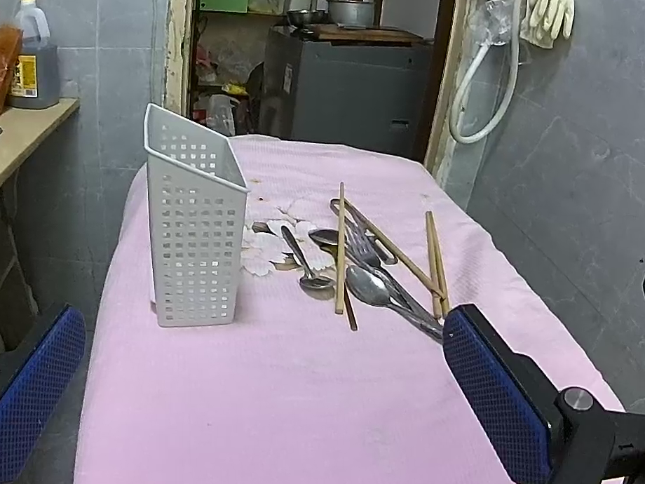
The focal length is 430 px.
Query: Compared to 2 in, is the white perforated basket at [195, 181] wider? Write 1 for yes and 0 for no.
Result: 1
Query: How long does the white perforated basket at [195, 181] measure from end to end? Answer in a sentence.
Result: At full length, the white perforated basket at [195, 181] measures close to 7.3 in.
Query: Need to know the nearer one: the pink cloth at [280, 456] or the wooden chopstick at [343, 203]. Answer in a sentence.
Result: Of the pink cloth at [280, 456] and the wooden chopstick at [343, 203], the one in front from the camera's view is the pink cloth.
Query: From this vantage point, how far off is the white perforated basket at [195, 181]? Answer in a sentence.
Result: The scene depth at the white perforated basket at [195, 181] is 12.0 in.
